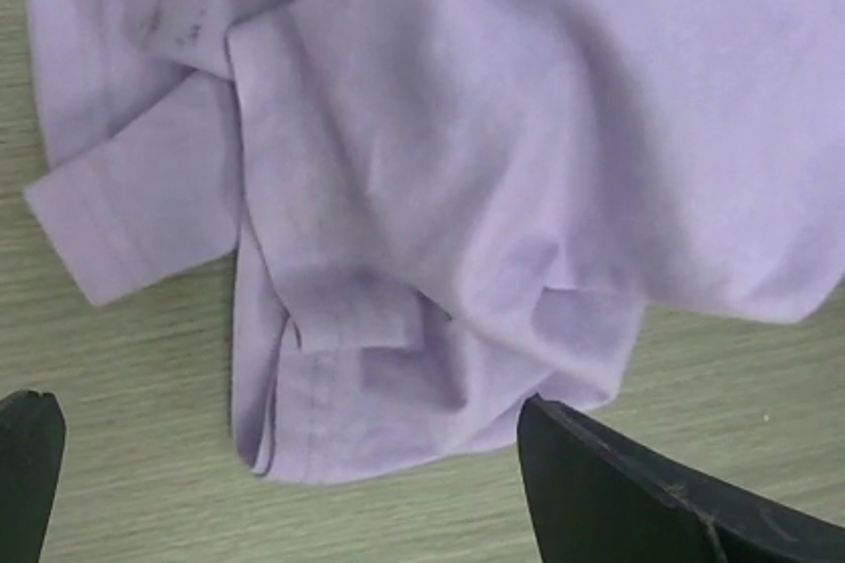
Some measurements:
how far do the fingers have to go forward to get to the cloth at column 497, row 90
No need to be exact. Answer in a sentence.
Measured along the approach axis, the fingertips are short of the cloth by 71 millimeters.

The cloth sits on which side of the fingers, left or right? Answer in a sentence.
To reach the cloth, the hand has to go right.

